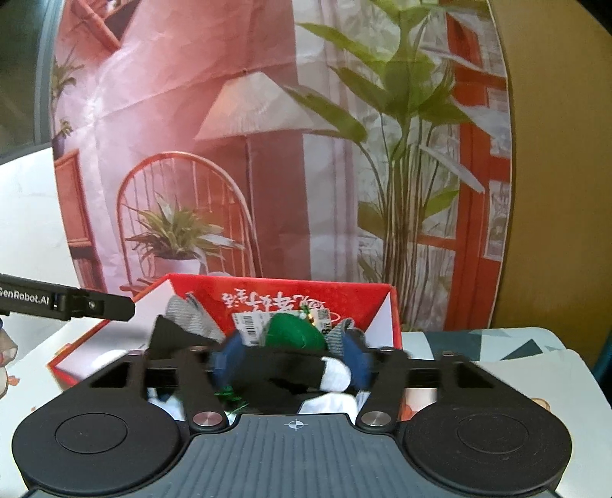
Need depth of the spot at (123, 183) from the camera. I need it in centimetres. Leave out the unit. 65.2
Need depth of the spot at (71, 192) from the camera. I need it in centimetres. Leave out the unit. 71.8
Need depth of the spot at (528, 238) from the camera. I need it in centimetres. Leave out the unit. 43.2
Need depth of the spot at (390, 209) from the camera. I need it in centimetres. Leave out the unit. 51.7
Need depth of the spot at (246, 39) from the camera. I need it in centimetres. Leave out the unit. 44.3
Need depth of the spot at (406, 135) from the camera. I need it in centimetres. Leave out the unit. 45.4
